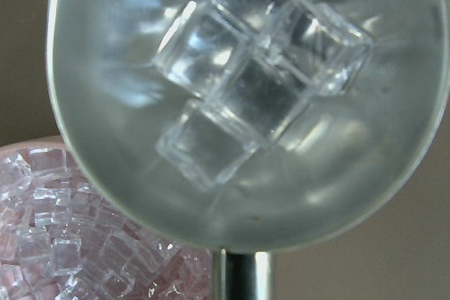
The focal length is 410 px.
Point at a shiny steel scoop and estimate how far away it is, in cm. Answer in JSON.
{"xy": [341, 154], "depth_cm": 12.5}
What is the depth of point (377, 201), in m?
0.131
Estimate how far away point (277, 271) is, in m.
0.330
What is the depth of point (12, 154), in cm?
25.2
